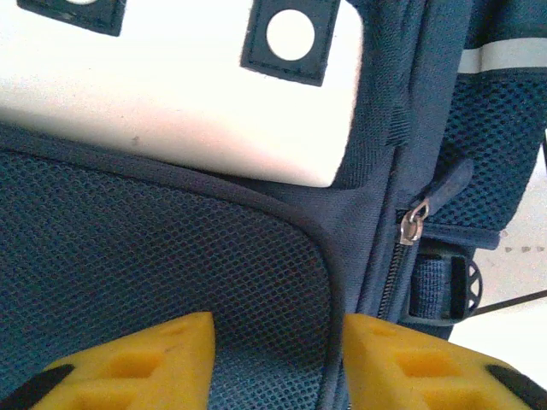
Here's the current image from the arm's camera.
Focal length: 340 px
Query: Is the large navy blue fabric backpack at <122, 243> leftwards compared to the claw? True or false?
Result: True.
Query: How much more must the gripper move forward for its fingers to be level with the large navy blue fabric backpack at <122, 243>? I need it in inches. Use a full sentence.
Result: The approach depth from the fingertips to the large navy blue fabric backpack at <122, 243> is about 0.5 inches.
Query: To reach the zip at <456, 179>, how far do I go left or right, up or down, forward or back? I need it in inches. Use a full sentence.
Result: The hand-frame displacement from the fingertips to the zip at <456, 179> is 2.8 inches right, 0.9 inches up and 2.1 inches forward.
